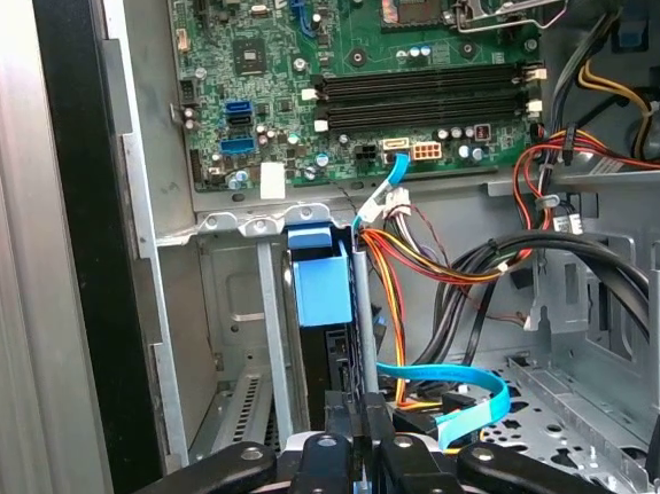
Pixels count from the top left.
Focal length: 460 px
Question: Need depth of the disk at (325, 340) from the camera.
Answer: The camera is 18.9 cm from the disk at (325, 340).

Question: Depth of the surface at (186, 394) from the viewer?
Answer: Roughly 25.6 cm.

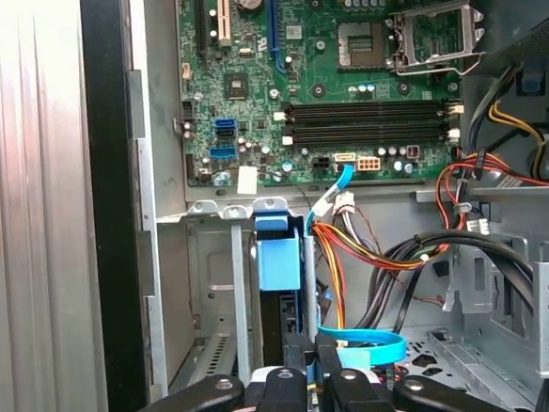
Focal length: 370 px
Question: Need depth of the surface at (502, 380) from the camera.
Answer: The camera is 26.6 cm from the surface at (502, 380).

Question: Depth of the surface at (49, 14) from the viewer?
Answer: Roughly 35.5 cm.

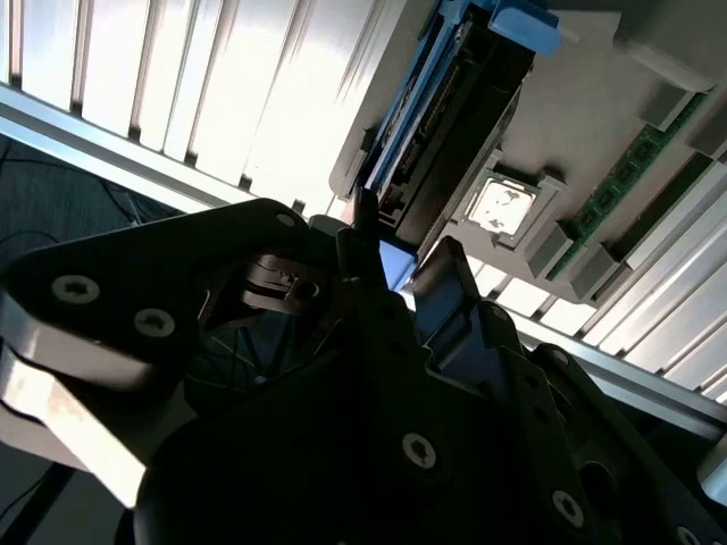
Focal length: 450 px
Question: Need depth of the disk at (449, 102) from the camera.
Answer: The camera is 12.9 cm from the disk at (449, 102).

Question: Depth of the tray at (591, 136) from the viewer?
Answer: Roughly 26.9 cm.

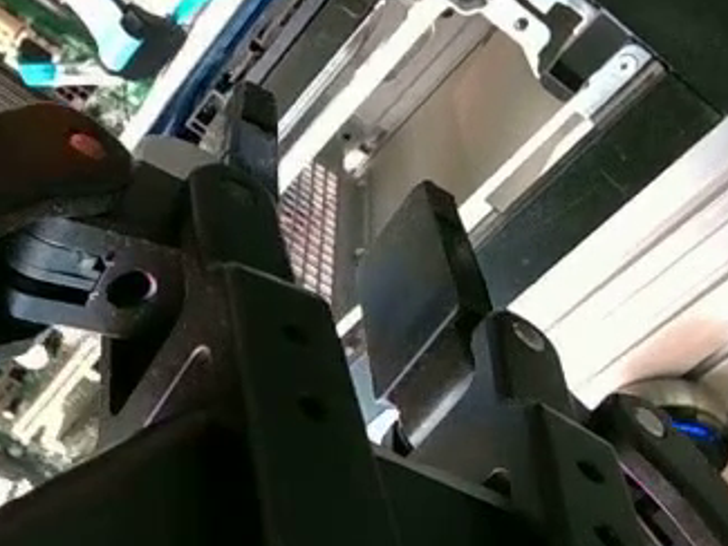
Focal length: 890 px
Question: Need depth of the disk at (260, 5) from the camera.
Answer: The camera is 22.0 cm from the disk at (260, 5).

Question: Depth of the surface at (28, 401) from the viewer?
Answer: Roughly 47.2 cm.

